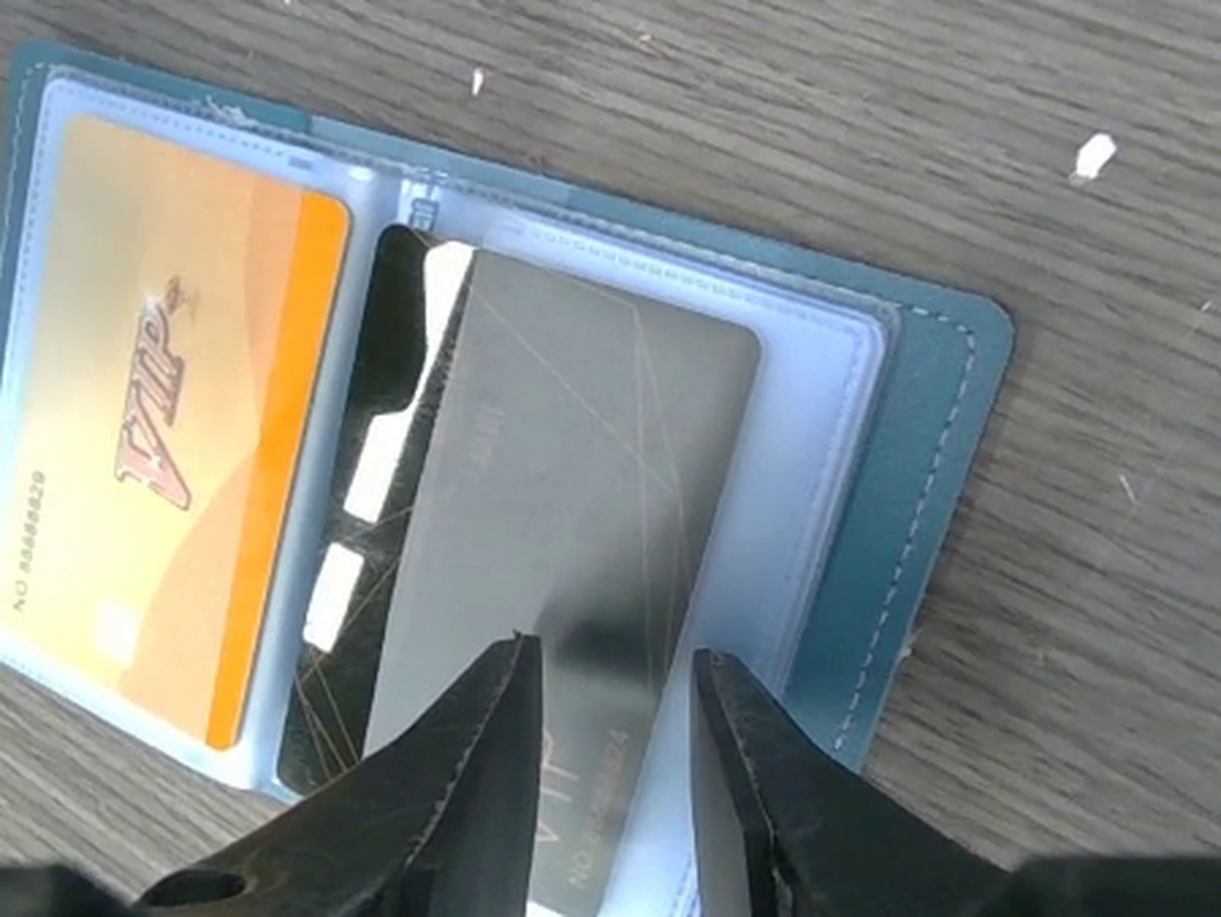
I'd like the distance from the camera to the orange-gold card at [164, 459]. [m] 0.178
Camera distance of the dark grey card at [587, 459]? [m] 0.151
How much length does the orange-gold card at [164, 459] have? [m] 0.086
how far is it the orange-gold card at [164, 459] to the dark grey card at [587, 459]
[m] 0.071
